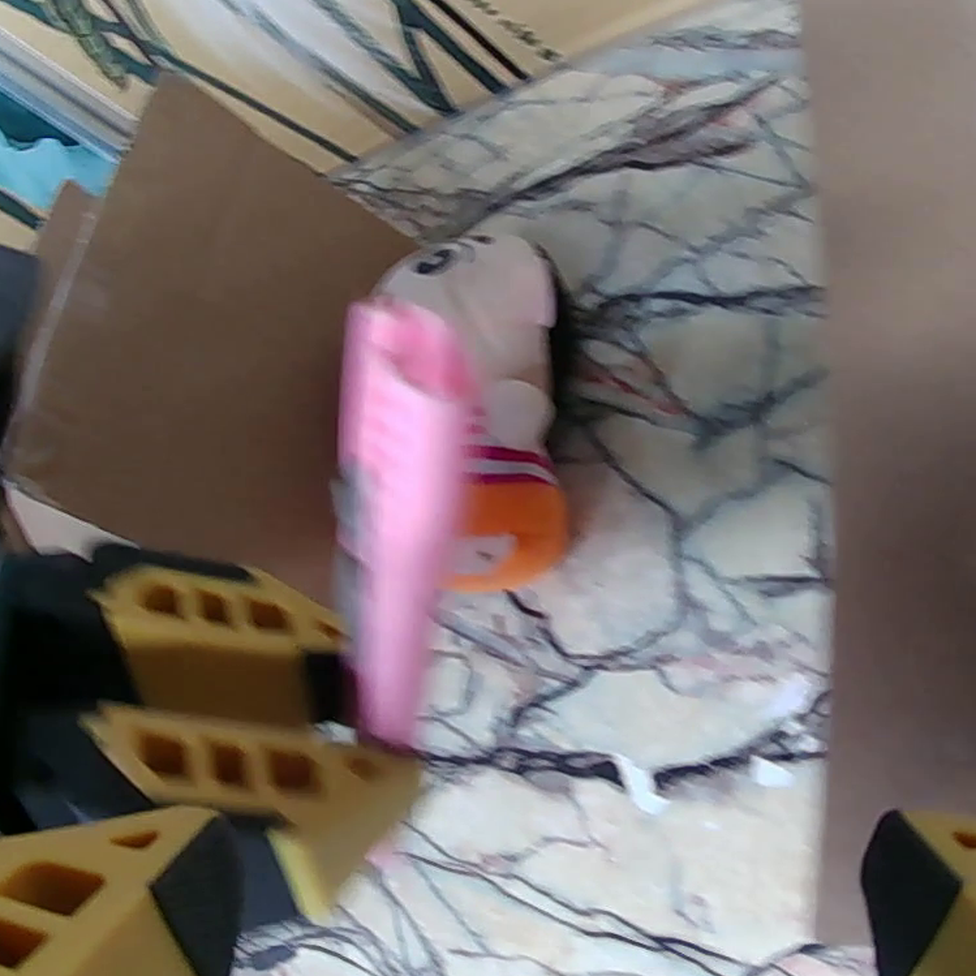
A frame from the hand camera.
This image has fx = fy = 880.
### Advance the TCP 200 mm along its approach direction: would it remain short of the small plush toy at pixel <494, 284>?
Yes.

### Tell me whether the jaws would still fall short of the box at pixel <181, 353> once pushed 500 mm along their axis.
No.

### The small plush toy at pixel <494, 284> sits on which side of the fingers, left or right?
left

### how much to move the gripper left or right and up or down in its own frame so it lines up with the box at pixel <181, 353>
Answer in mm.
168 left and 78 down

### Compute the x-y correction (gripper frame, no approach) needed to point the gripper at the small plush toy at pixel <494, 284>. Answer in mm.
31 left and 65 down

